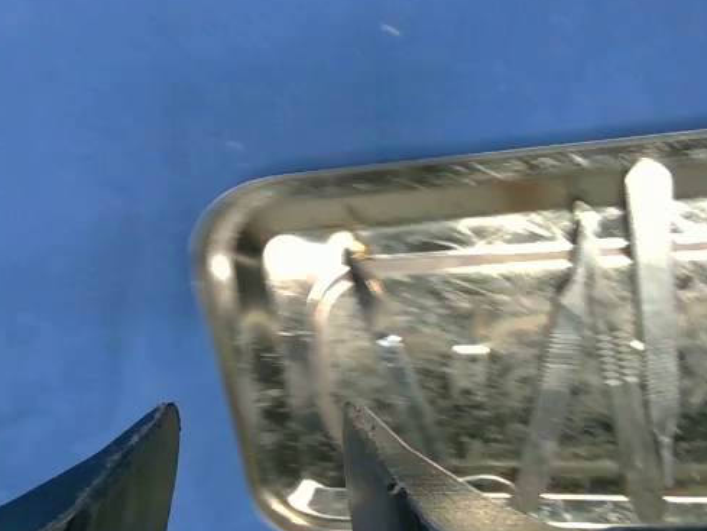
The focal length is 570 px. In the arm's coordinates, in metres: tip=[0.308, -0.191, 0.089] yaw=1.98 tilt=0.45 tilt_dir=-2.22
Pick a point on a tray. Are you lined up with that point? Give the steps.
Tray: at (464, 238)
Where the gripper would land: (311, 304)
Offset right in the picture ≈ 0.051 m
Offset up in the picture ≈ 0.030 m
Picture right, in the arm's axes = (cos(yaw), sin(yaw)) = (cos(1.98), sin(1.98)) = (-0.398, 0.917)
Picture up, in the arm's axes = (-sin(yaw), cos(yaw)) = (-0.917, -0.398)
Move = offset right × picture right + offset up × picture up = 0.051 × (-0.398, 0.917) + 0.030 × (-0.917, -0.398) = (-0.048, 0.035) m
Goal = tip + move = (0.308, -0.191) + (-0.048, 0.035) = (0.260, -0.156) m
Distance to move = √((-0.048)² + 0.035²) = 0.059 m
Lined up (within 0.02 m)? 0.059 ≥ 0.02, so no
